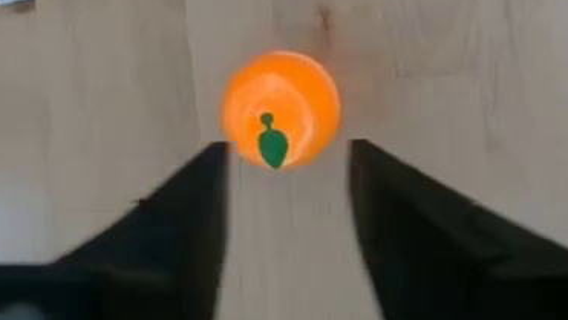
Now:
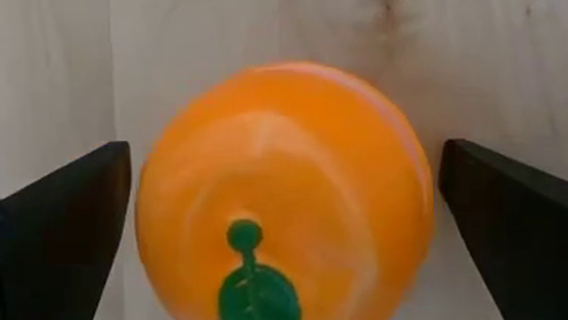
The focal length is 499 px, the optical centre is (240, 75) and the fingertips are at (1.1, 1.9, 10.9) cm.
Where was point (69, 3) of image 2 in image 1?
[163, 16]
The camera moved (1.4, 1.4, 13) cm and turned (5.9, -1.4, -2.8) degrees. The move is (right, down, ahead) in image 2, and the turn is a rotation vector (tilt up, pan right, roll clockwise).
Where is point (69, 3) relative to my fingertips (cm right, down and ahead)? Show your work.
Same point in image 1: (163, 16)
Lens distortion: small
Without the rotation = (163, 16) rotated by (-5.9, 1.4, 2.8) degrees = (178, 64)
Disparity in x = 178 − 69 = 109 px
Pixels from centre = 178 − 240 = -62 px
Depth = (focal length × move right − pixels from centre × move ahead) / disparity = (499 × 1.4 − (-62) × 13) / 109 = (698.6 − (-806)) / 109 = 1504.6 / 109 = 13.8 cm
Right of the camera = (x − centre x) × depth / focal length = (69 − 240) × 13.8 / 499 = -4.7 cm
Down from the camera = (y − centre y) × depth / focal length = (3 − 75) × 13.8 / 499 = -2.0 cm
From the fingertips = (right, down, depth) − fingertips = (-4.7, -2.0, 13.8) − (1.1, 1.9, 10.9) = (-5.8, -3.9, 2.9) cm
If I closed now, would that point be between the fingertips? no
